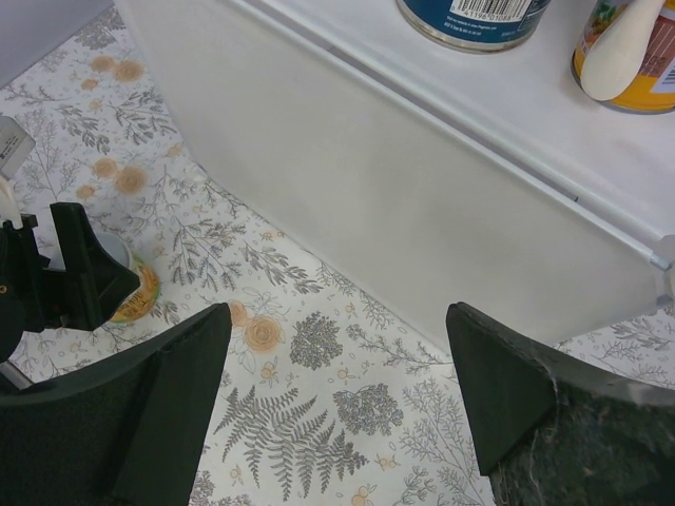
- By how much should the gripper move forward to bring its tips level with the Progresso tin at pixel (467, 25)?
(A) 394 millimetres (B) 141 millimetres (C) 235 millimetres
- B
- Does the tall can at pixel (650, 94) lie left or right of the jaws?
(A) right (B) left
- A
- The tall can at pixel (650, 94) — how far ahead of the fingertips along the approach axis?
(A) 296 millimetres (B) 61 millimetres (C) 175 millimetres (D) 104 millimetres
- D
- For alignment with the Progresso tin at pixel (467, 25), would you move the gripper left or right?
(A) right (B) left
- A
